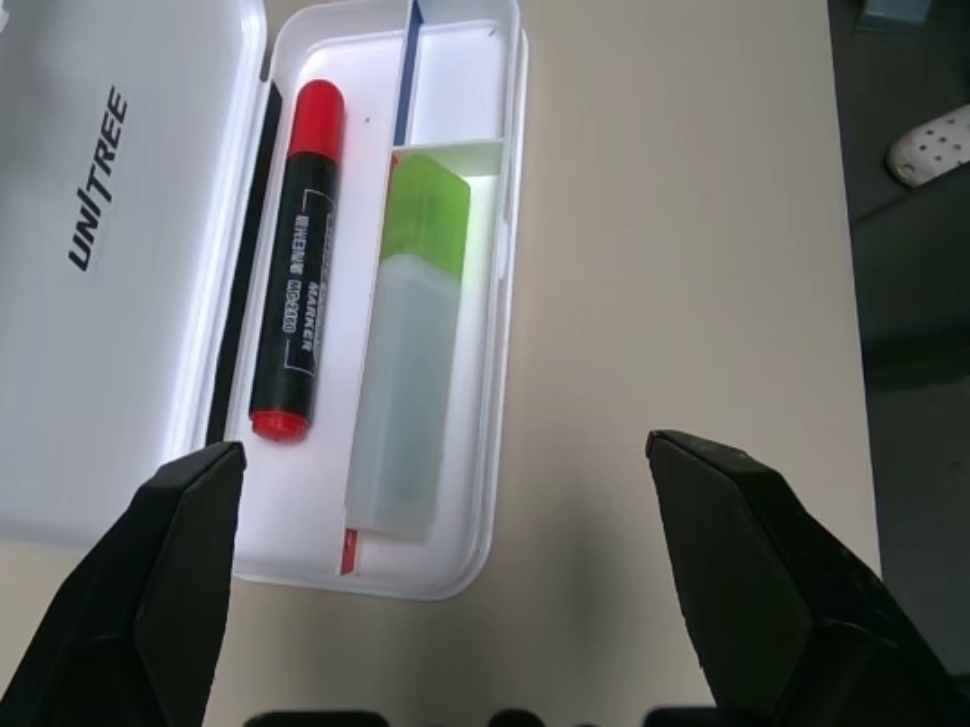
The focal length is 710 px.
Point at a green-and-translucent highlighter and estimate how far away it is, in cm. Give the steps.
Pixel: (408, 363)
Opposite edges: (386, 534), (438, 155)
Apparent size = √((438 − 386)² + (534 − 155)²) = 383 px
Actual size ≈ 11.6 cm
Depth = focal length × actual size ÷ apparent size = 710 × 11.6 ÷ 383 = 21.5 cm
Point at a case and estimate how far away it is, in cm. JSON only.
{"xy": [455, 101], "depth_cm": 23.7}
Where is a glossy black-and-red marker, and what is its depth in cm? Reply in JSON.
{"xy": [292, 271], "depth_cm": 21.8}
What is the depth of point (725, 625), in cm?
9.6
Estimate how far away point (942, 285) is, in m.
0.335
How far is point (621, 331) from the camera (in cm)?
20.4
